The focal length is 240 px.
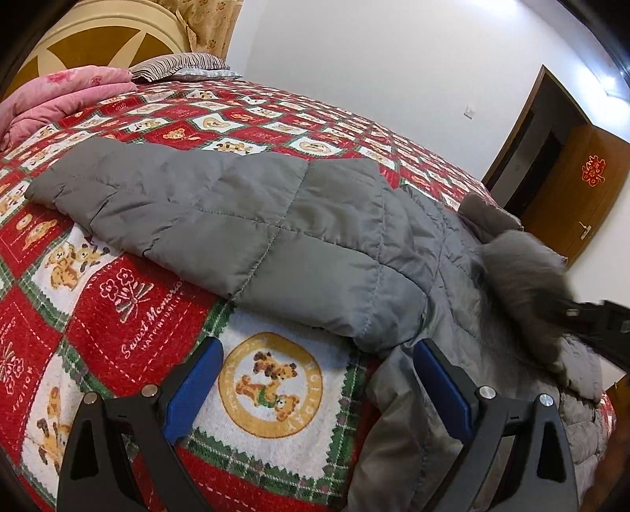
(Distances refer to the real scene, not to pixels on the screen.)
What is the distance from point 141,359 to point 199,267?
0.06 meters

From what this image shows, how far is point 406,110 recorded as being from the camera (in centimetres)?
154.9

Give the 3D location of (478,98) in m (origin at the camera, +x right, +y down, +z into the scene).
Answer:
(1.350, -1.452, 1.294)

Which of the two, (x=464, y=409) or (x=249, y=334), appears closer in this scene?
(x=464, y=409)

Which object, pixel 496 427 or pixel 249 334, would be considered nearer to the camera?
pixel 496 427

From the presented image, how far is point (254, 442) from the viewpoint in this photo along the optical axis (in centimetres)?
9.5

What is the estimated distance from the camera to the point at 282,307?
0.12 m

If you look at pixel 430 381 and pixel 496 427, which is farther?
pixel 430 381

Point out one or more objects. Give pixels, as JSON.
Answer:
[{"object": "grey padded jacket", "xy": [276, 236]}, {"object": "striped pillow", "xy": [177, 65]}, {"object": "pink quilt", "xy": [59, 95]}, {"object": "brown door", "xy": [579, 197]}, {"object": "headboard", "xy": [99, 39]}, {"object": "red bear-print bedspread", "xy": [130, 299]}]

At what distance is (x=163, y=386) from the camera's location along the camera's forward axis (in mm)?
67

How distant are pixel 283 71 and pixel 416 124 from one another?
116.7 centimetres

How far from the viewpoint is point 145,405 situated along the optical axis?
0.06 metres

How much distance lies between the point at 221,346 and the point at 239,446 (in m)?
0.05

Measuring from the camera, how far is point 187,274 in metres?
0.13

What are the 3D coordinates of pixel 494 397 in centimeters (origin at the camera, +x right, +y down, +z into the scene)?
(6.4, 4.5, 6.2)

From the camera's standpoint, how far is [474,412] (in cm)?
6.1

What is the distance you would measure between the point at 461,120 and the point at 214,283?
2.25m

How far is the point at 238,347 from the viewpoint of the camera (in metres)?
0.13
